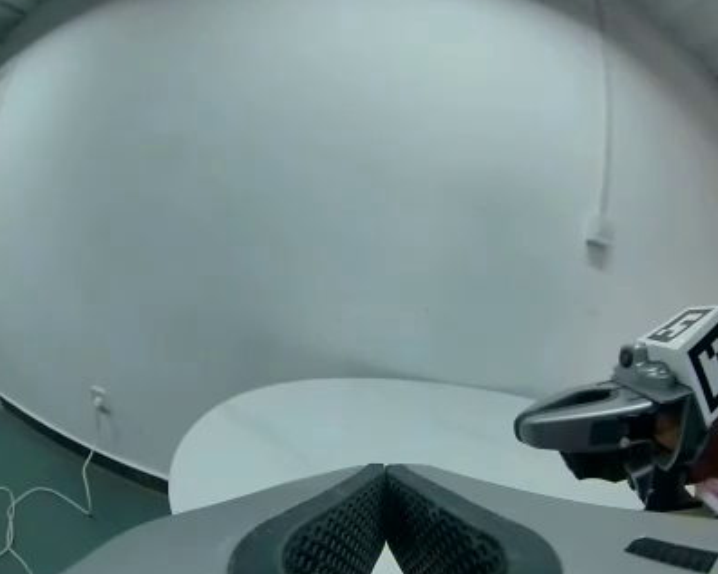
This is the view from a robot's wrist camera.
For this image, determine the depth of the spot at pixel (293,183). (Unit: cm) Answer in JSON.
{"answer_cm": 78.3}
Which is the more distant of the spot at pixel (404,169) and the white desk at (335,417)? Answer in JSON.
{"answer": "spot at pixel (404,169)"}
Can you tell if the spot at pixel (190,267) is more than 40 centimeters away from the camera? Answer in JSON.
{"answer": true}
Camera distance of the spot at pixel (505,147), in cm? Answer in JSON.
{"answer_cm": 73.7}
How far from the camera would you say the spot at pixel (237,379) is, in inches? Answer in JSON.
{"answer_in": 32.7}
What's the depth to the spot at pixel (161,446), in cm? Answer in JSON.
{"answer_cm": 87.7}
